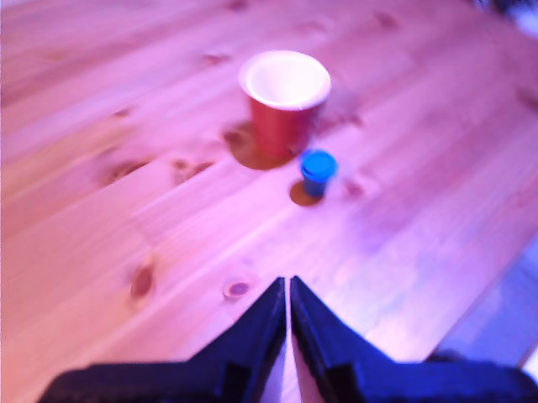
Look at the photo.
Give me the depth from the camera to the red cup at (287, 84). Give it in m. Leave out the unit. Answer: 0.419
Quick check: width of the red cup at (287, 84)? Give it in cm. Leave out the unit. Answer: 8.0
